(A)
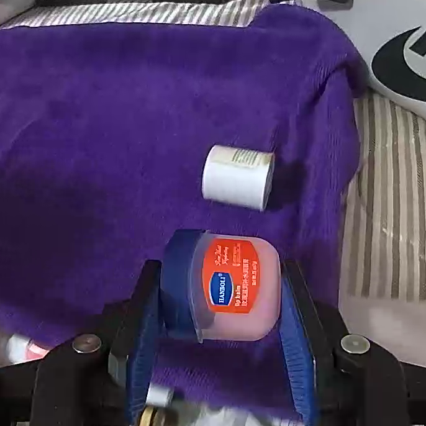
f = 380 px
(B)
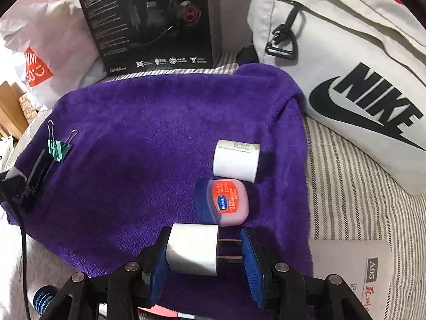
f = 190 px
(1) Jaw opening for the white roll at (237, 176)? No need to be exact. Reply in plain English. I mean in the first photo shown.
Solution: The physical width of the white roll at (237, 176) comes out to 3 cm.
